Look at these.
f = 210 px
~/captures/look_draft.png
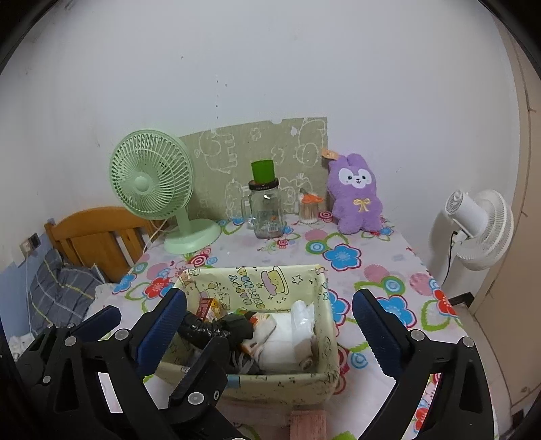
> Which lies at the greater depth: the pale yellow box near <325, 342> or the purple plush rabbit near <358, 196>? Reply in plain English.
The purple plush rabbit lies farther out.
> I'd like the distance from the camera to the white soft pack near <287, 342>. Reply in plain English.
That's 22.9 cm.
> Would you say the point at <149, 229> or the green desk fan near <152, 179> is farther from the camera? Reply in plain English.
The point at <149, 229> is further away.
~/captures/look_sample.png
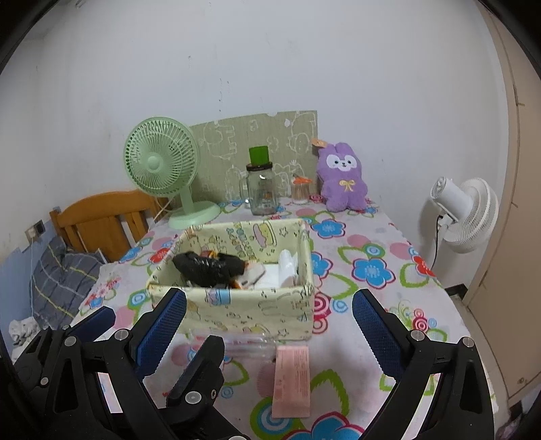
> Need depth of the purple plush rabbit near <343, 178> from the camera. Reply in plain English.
Around 52.9 cm.
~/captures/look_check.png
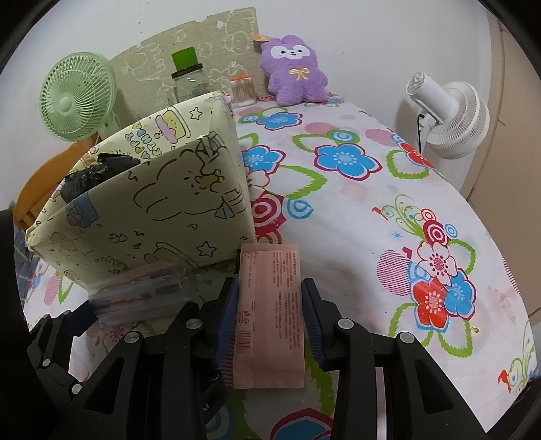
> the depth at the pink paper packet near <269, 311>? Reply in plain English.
The camera is 11.1 cm from the pink paper packet near <269, 311>.
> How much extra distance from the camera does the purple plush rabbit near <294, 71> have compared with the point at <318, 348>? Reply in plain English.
Close to 27.6 cm.
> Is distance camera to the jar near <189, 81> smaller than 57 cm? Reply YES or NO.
YES
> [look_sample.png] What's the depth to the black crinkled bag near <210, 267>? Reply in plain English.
I'd say 24.6 cm.
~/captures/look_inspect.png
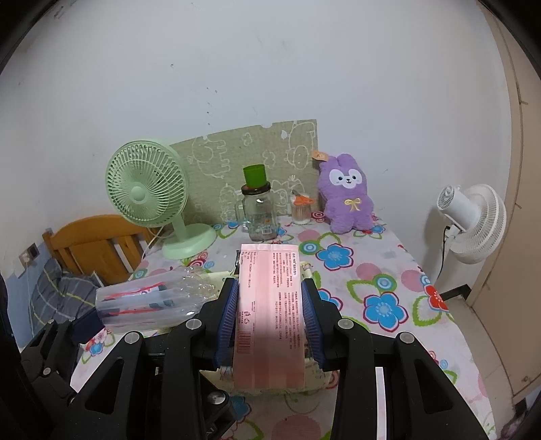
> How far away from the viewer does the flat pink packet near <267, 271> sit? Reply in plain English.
I'd estimate 12.7 cm.
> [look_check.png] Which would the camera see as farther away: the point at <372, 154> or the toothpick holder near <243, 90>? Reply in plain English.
The toothpick holder near <243, 90> sits farther back.
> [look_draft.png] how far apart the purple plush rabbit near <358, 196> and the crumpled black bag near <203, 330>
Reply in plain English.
Looks like 44.1 cm.
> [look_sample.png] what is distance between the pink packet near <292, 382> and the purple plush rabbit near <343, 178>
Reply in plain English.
About 49.8 cm, straight-line.
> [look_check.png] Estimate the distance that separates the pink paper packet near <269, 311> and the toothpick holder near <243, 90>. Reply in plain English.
Around 48.7 cm.
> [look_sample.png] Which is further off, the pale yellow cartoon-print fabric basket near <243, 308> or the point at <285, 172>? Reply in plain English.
The point at <285, 172> is deeper.
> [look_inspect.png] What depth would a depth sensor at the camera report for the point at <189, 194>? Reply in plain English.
It's roughly 62.8 cm from the lens.
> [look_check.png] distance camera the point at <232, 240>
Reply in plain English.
Looks like 13.8 cm.
